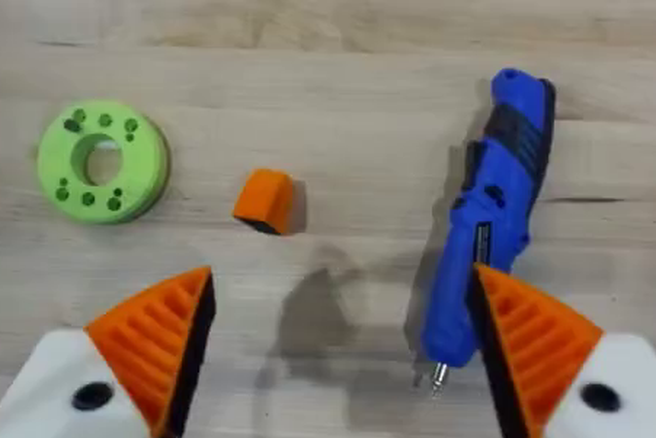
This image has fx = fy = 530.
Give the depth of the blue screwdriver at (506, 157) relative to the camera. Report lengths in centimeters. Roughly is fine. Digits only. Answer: 35
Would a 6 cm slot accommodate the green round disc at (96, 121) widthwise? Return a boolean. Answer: False
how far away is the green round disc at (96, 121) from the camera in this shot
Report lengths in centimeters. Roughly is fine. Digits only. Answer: 38
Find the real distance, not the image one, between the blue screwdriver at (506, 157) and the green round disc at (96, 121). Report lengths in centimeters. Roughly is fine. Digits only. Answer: 28
